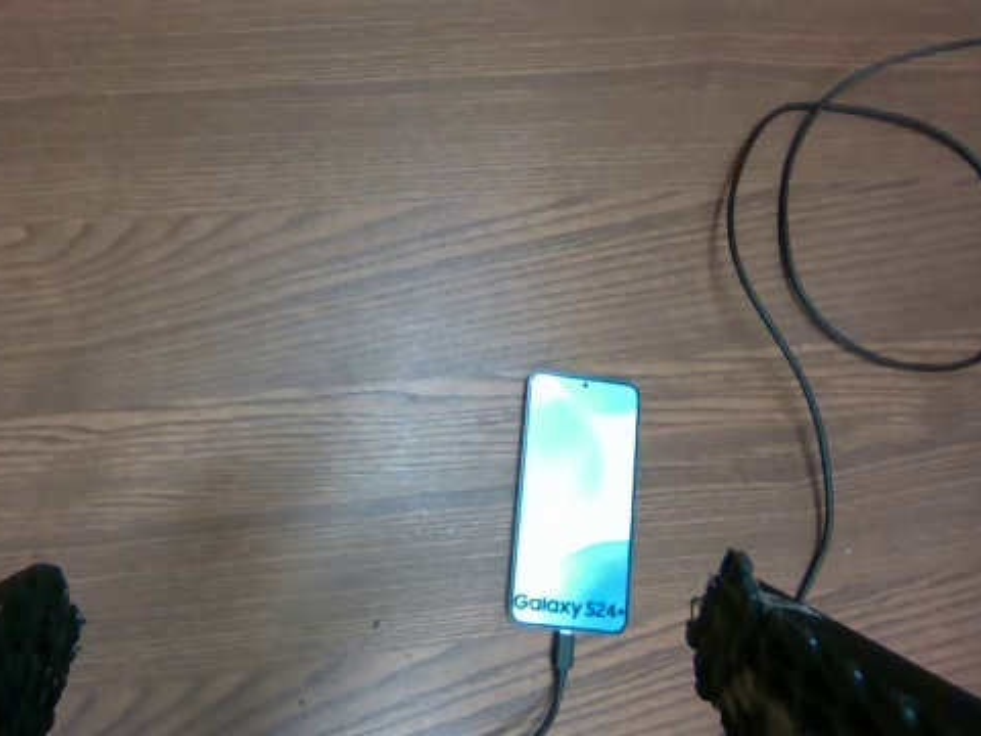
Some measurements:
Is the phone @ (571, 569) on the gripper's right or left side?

Right, judging by the image.

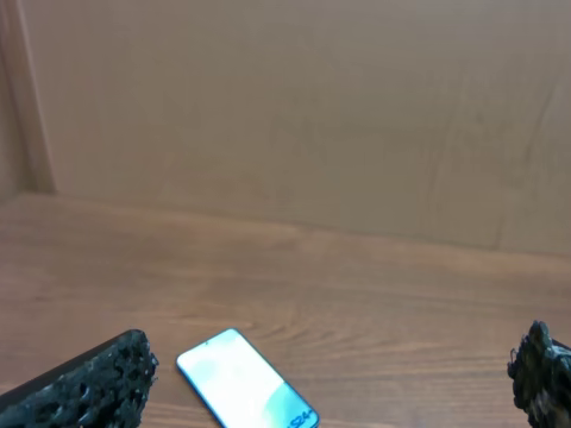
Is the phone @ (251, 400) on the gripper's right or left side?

Left, judging by the image.

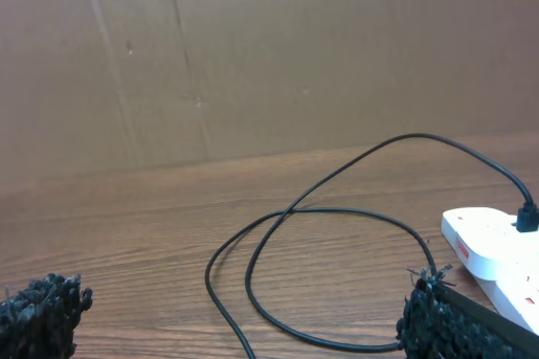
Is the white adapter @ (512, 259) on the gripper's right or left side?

Right, judging by the image.

